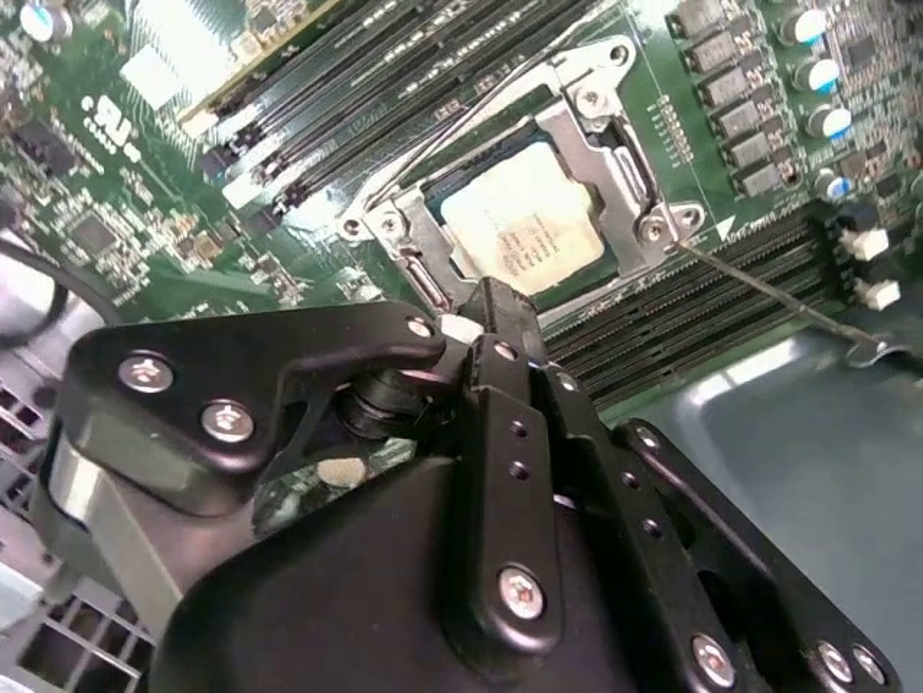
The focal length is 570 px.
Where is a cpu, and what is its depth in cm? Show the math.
Pixel: (518, 233)
Edge pixels: (461, 268), (585, 186)
Size in pixels = sqrt((585 - 461)^2 + (268 - 186)^2) = 149 px
Actual size: about 4.7 cm
Depth = focal length * actual size / size in pixels = 570 * 4.7 / 149 = 18.0 cm
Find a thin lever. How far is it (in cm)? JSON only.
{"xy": [782, 299], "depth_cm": 19.9}
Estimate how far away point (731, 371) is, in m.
0.216
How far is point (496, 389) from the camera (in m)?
0.102
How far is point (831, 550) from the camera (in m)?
0.154
